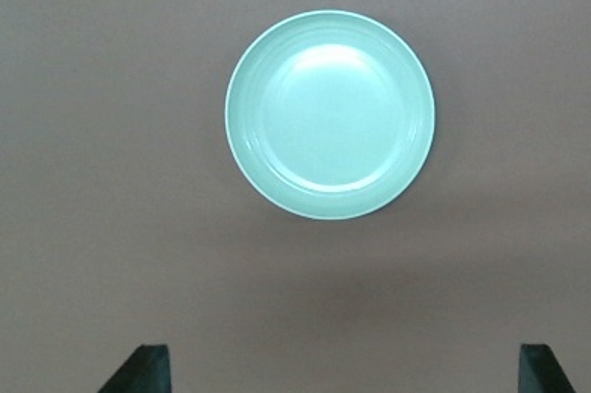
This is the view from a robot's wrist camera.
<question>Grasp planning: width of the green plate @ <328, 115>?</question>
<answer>About 19.7 cm, judging by the image.</answer>
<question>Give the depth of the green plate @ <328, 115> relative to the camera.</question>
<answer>The green plate @ <328, 115> sits about 57.1 cm away.</answer>
